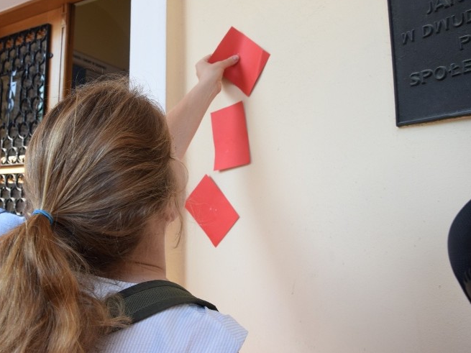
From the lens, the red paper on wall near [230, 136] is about 2.28 meters away.
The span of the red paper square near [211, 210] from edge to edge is 0.13 meters.
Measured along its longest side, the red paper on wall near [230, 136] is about 0.20 meters.
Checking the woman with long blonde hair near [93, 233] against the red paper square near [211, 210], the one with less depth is the woman with long blonde hair.
